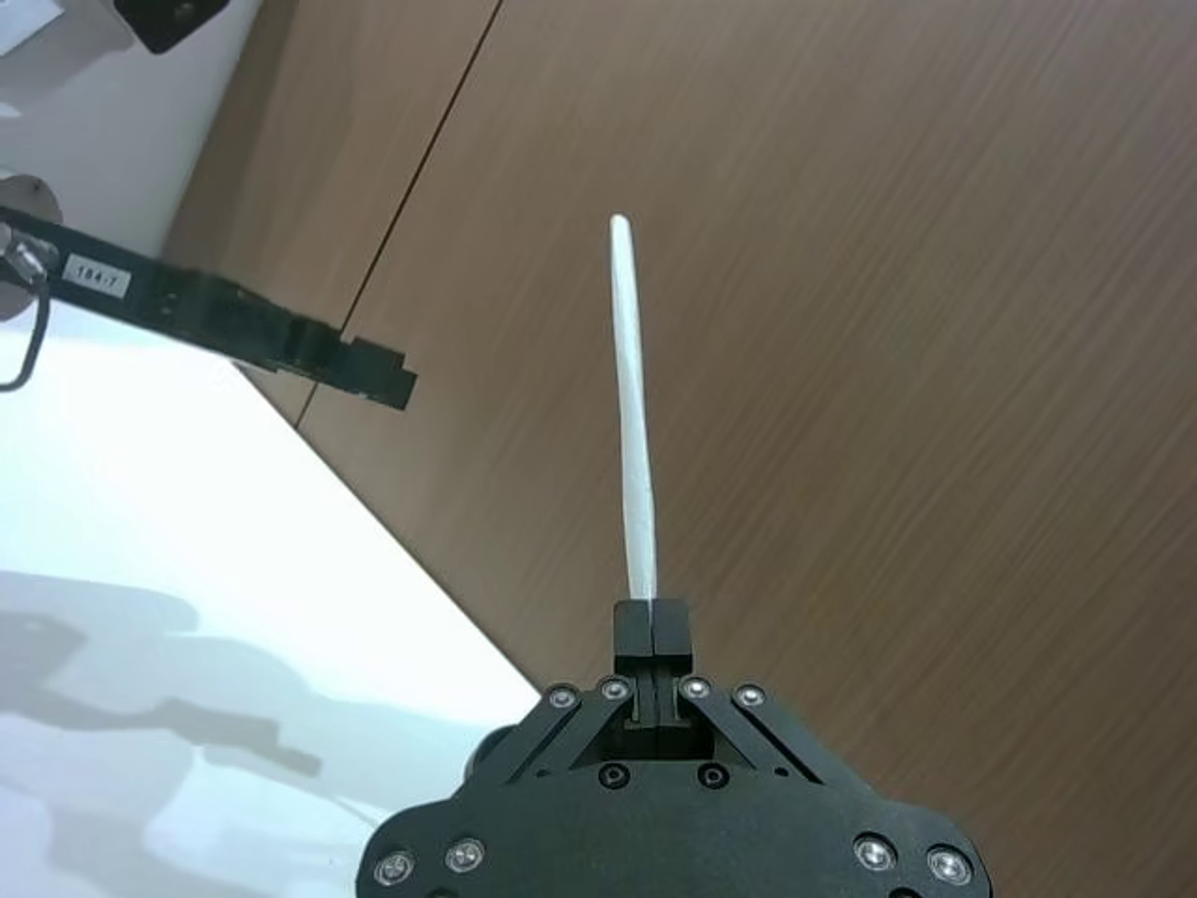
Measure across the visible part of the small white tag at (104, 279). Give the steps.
Actual size ≈ 2.2 cm
Opposite edges: (64, 265), (128, 287)
Size in the image = √((128 - 64)² + (287 - 265)²) = 68 px
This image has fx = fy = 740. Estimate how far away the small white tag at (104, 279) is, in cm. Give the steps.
Distance = focal length · actual size / size in the image = 740 · 2.2 / 68 = 23.9 cm
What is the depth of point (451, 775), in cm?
44.6
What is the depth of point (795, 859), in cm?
9.7
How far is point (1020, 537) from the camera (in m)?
0.408
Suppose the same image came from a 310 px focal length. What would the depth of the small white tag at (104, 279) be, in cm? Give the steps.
Distance = focal length · actual size / size in the image = 310 · 2.2 / 68 = 10.0 cm
